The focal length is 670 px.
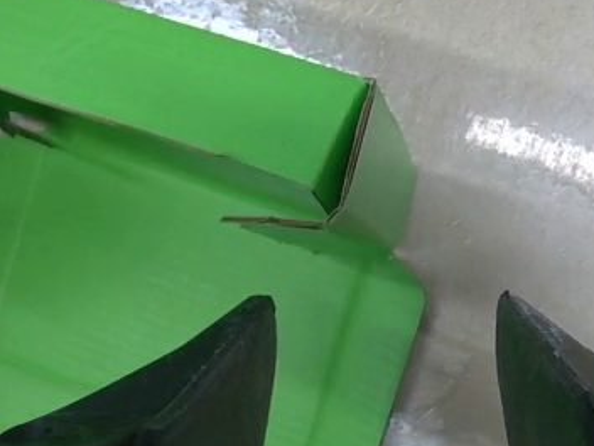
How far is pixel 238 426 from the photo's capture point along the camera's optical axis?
0.378ft

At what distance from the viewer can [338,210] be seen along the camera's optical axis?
126mm

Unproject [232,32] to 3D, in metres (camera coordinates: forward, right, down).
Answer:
(0.215, -0.020, -0.060)

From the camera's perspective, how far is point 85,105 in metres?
0.130

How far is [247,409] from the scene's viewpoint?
121 mm

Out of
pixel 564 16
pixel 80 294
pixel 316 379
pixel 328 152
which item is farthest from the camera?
pixel 80 294

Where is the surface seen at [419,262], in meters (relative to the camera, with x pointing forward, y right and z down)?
(0.198, 0.037, 0.012)

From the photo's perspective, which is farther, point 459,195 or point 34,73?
point 459,195

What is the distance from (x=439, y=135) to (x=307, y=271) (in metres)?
0.057

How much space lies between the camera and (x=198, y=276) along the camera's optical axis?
0.714 feet

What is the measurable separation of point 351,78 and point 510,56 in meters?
0.088

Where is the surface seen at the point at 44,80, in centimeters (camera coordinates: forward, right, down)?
(13.4, -4.8, -2.7)

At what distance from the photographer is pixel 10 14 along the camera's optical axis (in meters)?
0.140

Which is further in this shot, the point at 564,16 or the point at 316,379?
the point at 316,379

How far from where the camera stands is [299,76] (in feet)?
0.404

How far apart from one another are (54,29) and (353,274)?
106mm

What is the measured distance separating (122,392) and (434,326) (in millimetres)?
122

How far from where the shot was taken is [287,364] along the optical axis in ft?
0.683

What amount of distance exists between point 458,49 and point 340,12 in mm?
38

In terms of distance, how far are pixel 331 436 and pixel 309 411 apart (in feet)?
0.034

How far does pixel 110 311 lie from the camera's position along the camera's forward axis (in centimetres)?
22.8

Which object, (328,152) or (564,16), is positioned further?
(564,16)

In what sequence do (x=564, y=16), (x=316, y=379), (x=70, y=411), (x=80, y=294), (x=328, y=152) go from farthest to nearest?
(x=80, y=294), (x=316, y=379), (x=564, y=16), (x=328, y=152), (x=70, y=411)
